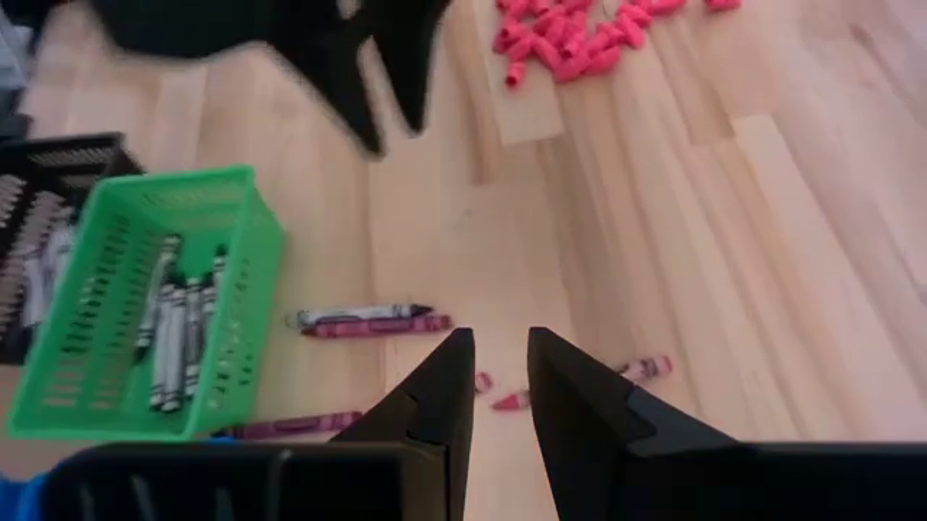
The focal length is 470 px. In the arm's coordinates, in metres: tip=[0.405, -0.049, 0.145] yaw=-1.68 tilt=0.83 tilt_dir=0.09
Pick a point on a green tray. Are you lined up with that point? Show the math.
Green tray: pixel (81, 392)
Spot straight below the gripper: (541, 421)
Error right in the picture ~ -0.259 m
Error up in the picture ~ 0.018 m
Picture right, in the arm's axes = (cos(yaw), sin(yaw)) = (cos(-1.68), sin(-1.68)) = (-0.109, -0.994)
Picture up, in the arm's axes = (-sin(yaw), cos(yaw)) = (0.994, -0.109)
Move = error right * picture right + error up * picture up = -0.259 * (-0.109, -0.994) + 0.018 * (0.994, -0.109) = (0.046, 0.255) m
New position = tip + move = (0.405, -0.049) + (0.046, 0.255) = (0.451, 0.206) m
Distance to move = sqrt(0.046**2 + 0.255**2) = 0.259 m
Lined up (within 0.02 m)? 0.259 >= 0.02, so no
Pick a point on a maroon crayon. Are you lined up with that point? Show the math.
Maroon crayon: pixel (429, 323)
Spot straight below the gripper: (541, 421)
Error right in the picture ~ -0.058 m
Error up in the picture ~ 0.054 m
Picture right, in the arm's axes = (cos(yaw), sin(yaw)) = (cos(-1.68), sin(-1.68)) = (-0.109, -0.994)
Picture up, in the arm's axes = (-sin(yaw), cos(yaw)) = (0.994, -0.109)
Move = error right * picture right + error up * picture up = -0.058 * (-0.109, -0.994) + 0.054 * (0.994, -0.109) = (0.060, 0.052) m
New position = tip + move = (0.405, -0.049) + (0.060, 0.052) = (0.465, 0.003) m
Distance to move = sqrt(0.060**2 + 0.052**2) = 0.079 m
Lined up (within 0.02 m)? 0.079 >= 0.02, so no
